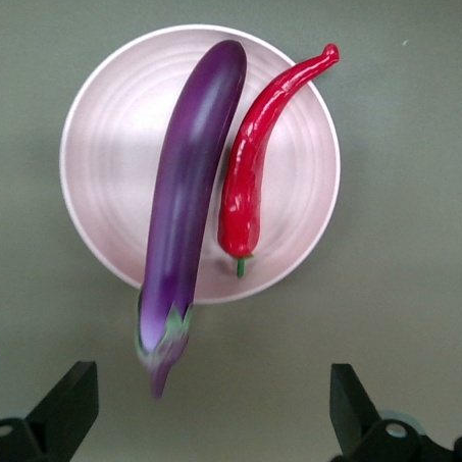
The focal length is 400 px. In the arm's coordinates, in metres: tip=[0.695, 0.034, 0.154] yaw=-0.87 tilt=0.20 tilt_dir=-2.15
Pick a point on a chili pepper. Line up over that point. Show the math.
Chili pepper: at (239, 233)
Going straight down, the gripper lands at: (215, 246)
Gap right in the image: about 0.018 m
Gap up in the image: about 0.016 m
Image right, in the arm's axes = (cos(yaw), sin(yaw)) = (cos(-0.87), sin(-0.87)) = (0.645, -0.764)
Image up, in the arm's axes = (-sin(yaw), cos(yaw)) = (0.764, 0.645)
Move = gap right * image right + gap up * image up = 0.018 * (0.645, -0.764) + 0.016 * (0.764, 0.645) = (0.024, -0.003) m
Target = tip + move = (0.695, 0.034) + (0.024, -0.003) = (0.719, 0.031) m
Distance to move = sqrt(0.024^2 + (-0.003)^2) = 0.024 m
Lined up to begin with (within 0.02 m)? 0.024 >= 0.02, so no
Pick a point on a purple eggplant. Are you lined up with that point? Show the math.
Purple eggplant: at (207, 104)
Going straight down, the gripper lands at: (215, 246)
Gap right in the image: about -0.001 m
Gap up in the image: about 0.108 m
Image right, in the arm's axes = (cos(yaw), sin(yaw)) = (cos(-0.87), sin(-0.87)) = (0.645, -0.764)
Image up, in the arm's axes = (-sin(yaw), cos(yaw)) = (0.764, 0.645)
Move = gap right * image right + gap up * image up = -0.001 * (0.645, -0.764) + 0.108 * (0.764, 0.645) = (0.082, 0.070) m
Target = tip + move = (0.695, 0.034) + (0.082, 0.070) = (0.777, 0.104) m
Distance to move = sqrt(0.082^2 + 0.070^2) = 0.108 m
Lined up (within 0.02 m)? 0.108 >= 0.02, so no
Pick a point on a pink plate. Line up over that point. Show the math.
Pink plate: at (120, 110)
Going straight down, the gripper lands at: (215, 246)
Gap right in the image: about -0.064 m
Gap up in the image: about 0.106 m
Image right, in the arm's axes = (cos(yaw), sin(yaw)) = (cos(-0.87), sin(-0.87)) = (0.645, -0.764)
Image up, in the arm's axes = (-sin(yaw), cos(yaw)) = (0.764, 0.645)
Move = gap right * image right + gap up * image up = -0.064 * (0.645, -0.764) + 0.106 * (0.764, 0.645) = (0.040, 0.117) m
Target = tip + move = (0.695, 0.034) + (0.040, 0.117) = (0.735, 0.151) m
Distance to move = sqrt(0.040^2 + 0.117^2) = 0.124 m
Lined up to begin with (within 0.02 m)? 0.124 >= 0.02, so no
